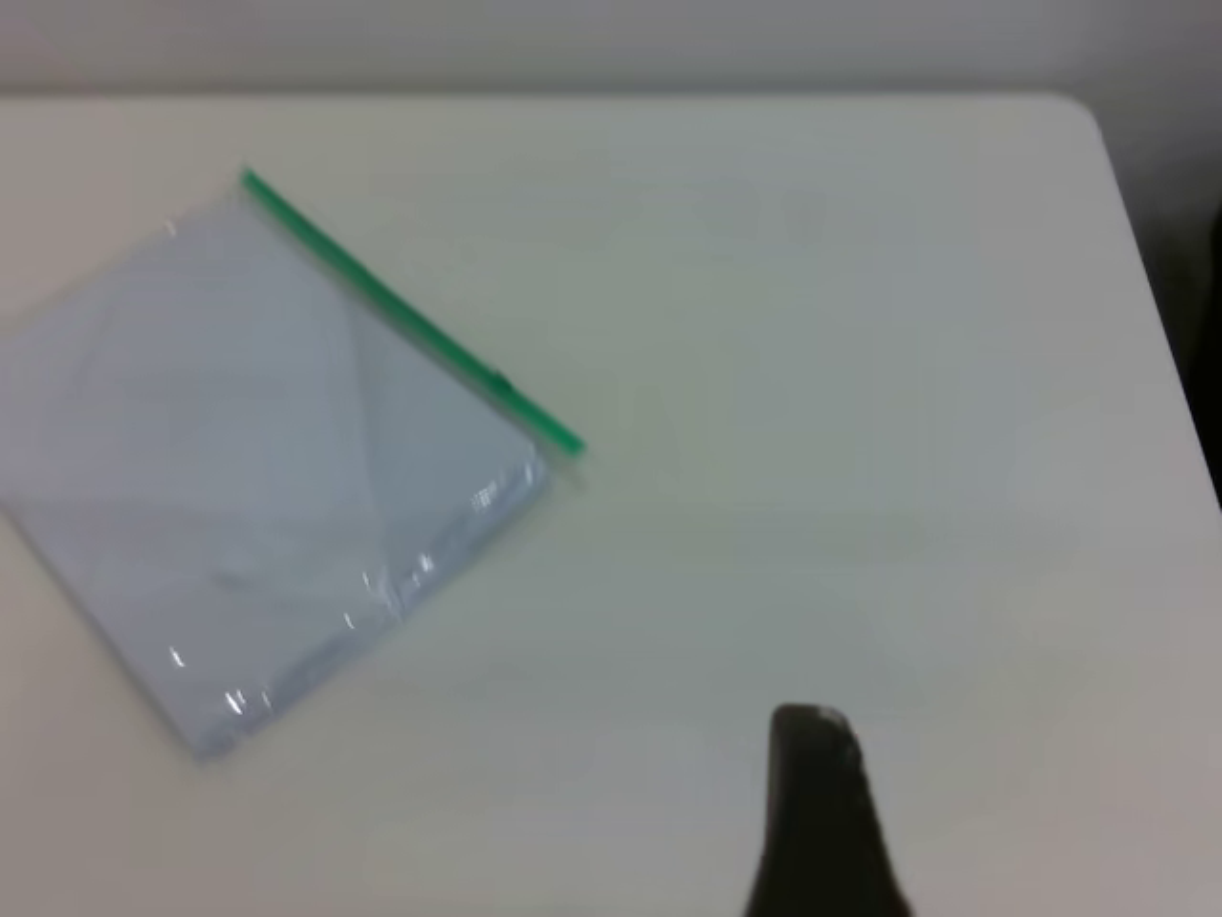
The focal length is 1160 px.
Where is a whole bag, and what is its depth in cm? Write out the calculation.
Pixel: (268, 459)
Edges: (66, 583), (412, 310)
Span in the image = √((412 − 66)² + (583 − 310)²) = 441 px
True span ≈ 22.3 cm
Depth = focal length × true span ÷ span in the image = 1160 × 22.3 ÷ 441 = 58.7 cm
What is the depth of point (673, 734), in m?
0.499
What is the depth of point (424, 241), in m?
0.676
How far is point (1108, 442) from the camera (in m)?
0.571
